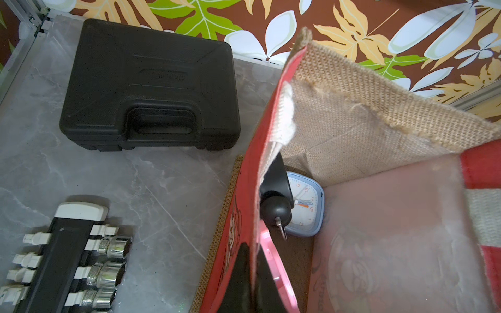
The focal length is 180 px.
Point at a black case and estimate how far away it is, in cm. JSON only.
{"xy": [152, 92], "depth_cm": 25.5}
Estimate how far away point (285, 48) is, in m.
0.44
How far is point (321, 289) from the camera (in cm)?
24.7
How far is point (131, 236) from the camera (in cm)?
24.5
